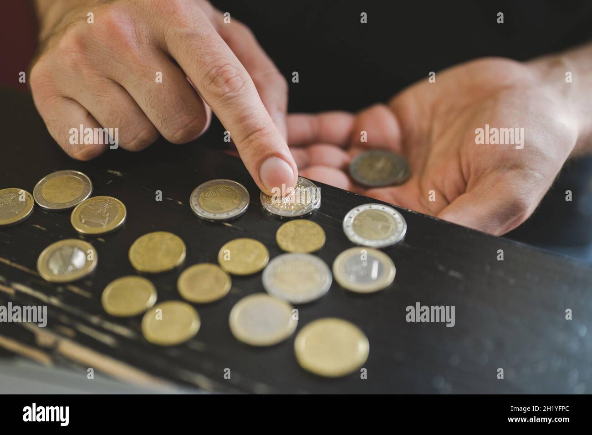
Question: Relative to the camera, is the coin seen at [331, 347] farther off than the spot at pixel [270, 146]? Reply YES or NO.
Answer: NO

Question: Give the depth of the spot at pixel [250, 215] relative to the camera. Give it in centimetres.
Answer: The range from the camera to the spot at pixel [250, 215] is 28.2 cm.

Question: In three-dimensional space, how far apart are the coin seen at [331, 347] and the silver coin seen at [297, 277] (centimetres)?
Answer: Measured in 3D, the distance from the coin seen at [331, 347] to the silver coin seen at [297, 277] is 3.2 cm.

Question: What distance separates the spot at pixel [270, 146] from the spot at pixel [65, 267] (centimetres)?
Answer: Going straight from the spot at pixel [270, 146] to the spot at pixel [65, 267] covers 9.4 cm.

